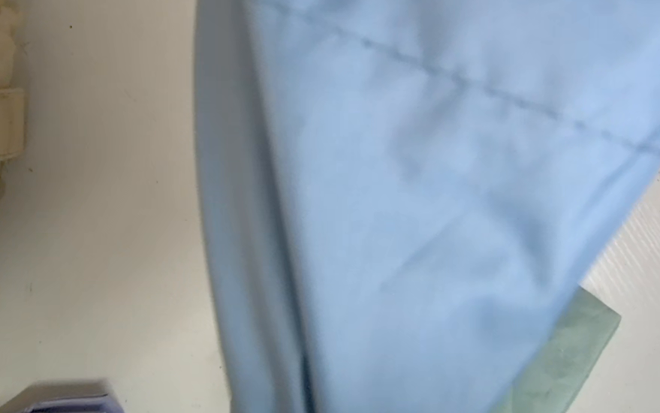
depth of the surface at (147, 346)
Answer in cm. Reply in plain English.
From the lens, the surface at (147, 346) is about 24.5 cm away.
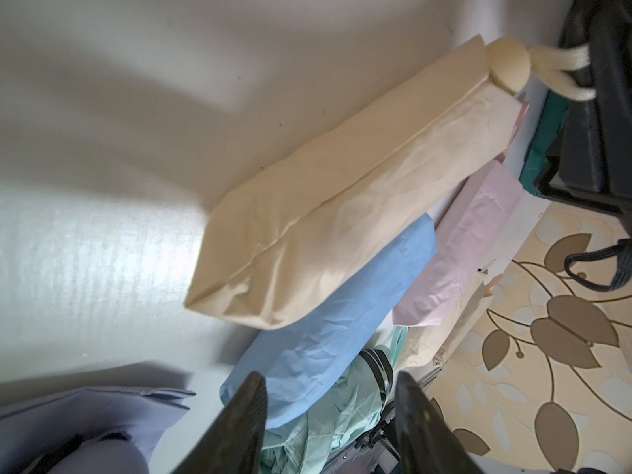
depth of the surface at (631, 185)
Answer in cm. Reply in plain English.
From the lens, the surface at (631, 185) is about 13.2 cm away.
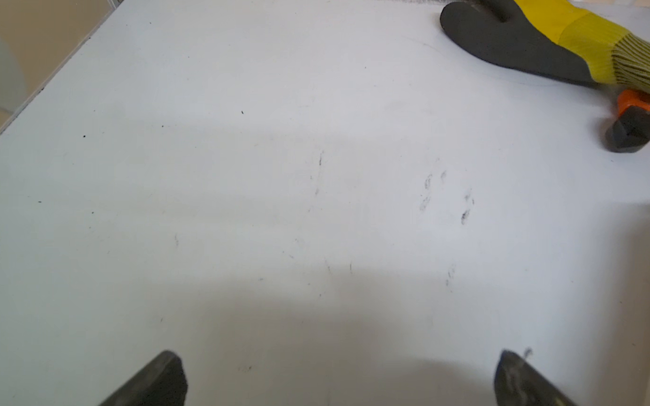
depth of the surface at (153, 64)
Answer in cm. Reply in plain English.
From the lens, the surface at (153, 64) is about 29.0 cm away.
